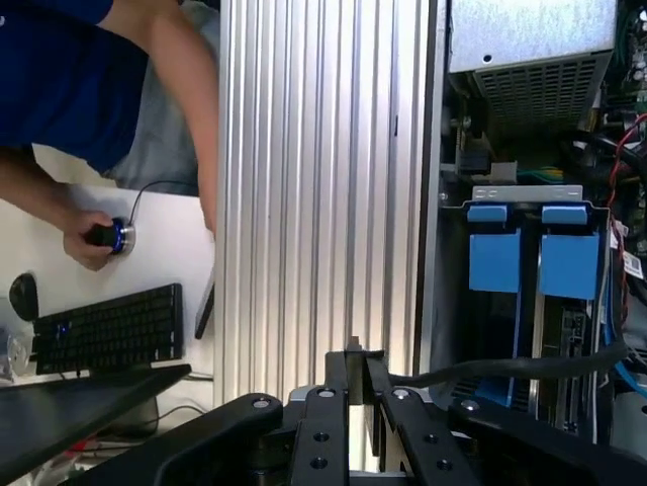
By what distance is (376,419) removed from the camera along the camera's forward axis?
0.395ft

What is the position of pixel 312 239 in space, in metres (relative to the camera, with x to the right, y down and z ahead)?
(-0.010, -0.009, 0.409)

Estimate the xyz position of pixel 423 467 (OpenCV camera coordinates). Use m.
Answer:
(0.019, 0.042, 0.077)

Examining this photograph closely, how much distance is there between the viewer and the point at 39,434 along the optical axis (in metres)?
0.400

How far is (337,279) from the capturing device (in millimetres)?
396

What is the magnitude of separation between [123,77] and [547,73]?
68.0 cm

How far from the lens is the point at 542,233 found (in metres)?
0.178

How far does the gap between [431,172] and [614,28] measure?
0.282 ft

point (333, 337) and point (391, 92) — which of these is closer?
point (391, 92)

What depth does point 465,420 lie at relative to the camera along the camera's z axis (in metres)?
0.102

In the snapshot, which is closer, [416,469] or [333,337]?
[416,469]

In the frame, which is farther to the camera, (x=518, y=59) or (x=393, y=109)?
(x=393, y=109)

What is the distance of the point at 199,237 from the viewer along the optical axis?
61.1 centimetres

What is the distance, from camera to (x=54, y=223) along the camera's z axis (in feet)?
2.279

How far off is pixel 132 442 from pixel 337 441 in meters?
0.672

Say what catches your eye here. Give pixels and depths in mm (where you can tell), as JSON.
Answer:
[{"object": "table", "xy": [313, 182], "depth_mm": 406}, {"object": "black wire", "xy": [526, 367]}, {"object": "blue wire", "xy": [627, 377]}, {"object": "disk", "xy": [568, 329], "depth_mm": 173}]

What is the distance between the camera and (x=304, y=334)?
413 millimetres

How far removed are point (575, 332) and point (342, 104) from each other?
294 millimetres
